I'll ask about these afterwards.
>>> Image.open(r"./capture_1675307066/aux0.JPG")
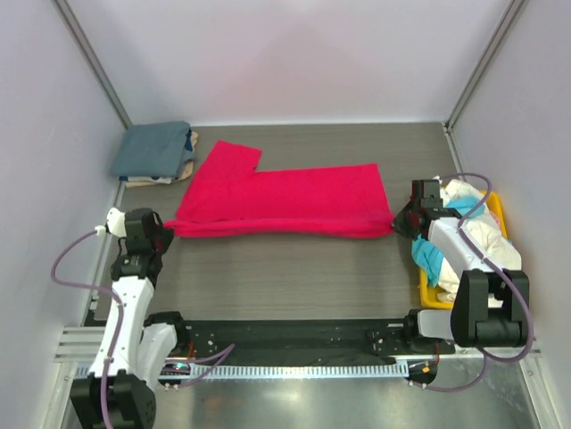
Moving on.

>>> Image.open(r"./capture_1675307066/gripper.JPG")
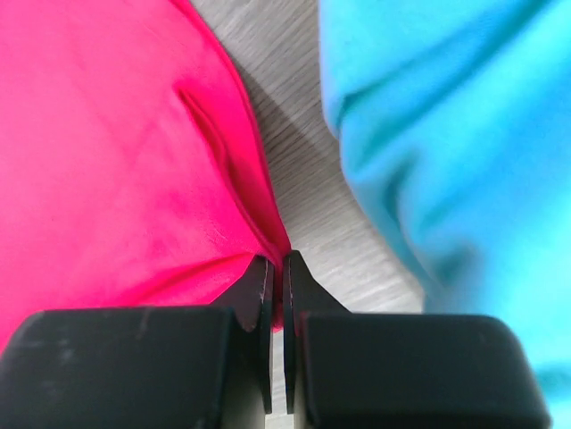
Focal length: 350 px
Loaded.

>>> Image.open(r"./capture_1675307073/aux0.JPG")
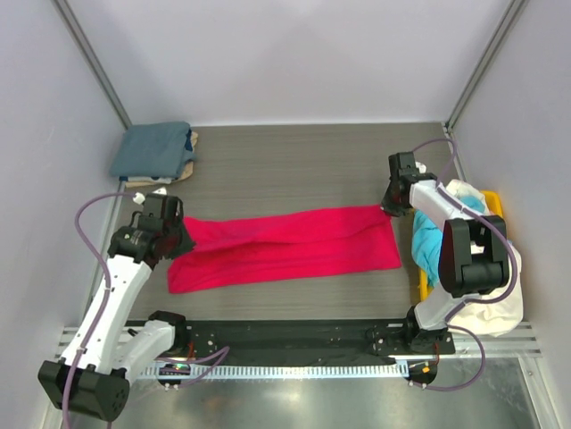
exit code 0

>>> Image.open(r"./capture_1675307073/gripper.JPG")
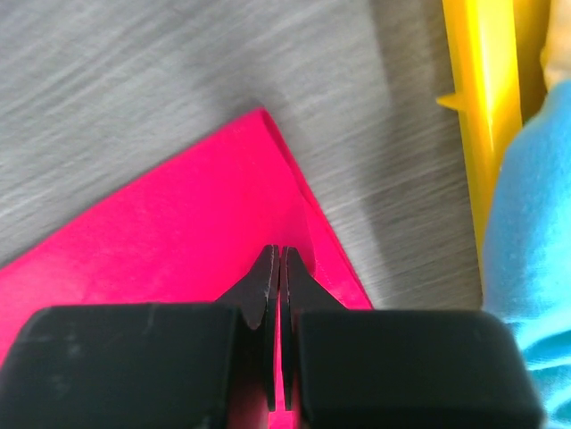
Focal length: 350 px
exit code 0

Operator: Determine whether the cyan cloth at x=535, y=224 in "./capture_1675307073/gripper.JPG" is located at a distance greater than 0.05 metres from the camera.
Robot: Yes
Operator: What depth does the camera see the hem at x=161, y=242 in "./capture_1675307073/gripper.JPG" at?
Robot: 0.199 metres
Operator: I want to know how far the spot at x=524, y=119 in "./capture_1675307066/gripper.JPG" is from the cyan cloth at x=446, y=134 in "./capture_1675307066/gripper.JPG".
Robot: 0.014 metres
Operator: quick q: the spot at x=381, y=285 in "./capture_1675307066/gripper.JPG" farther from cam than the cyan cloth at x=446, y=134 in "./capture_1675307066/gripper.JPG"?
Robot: Yes
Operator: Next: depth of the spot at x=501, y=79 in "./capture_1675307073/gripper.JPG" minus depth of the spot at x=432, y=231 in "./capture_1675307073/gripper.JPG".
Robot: -0.080 metres
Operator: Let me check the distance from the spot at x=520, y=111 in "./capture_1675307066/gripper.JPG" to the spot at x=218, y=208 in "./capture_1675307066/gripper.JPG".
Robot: 0.153 metres
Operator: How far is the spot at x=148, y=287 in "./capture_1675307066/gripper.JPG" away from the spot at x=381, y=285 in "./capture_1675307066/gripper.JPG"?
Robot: 0.143 metres
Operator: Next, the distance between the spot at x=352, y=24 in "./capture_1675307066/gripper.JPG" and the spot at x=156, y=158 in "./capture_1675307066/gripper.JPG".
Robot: 0.159 metres
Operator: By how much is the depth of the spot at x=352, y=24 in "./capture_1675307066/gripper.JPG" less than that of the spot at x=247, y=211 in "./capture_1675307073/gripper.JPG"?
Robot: 0.120 metres
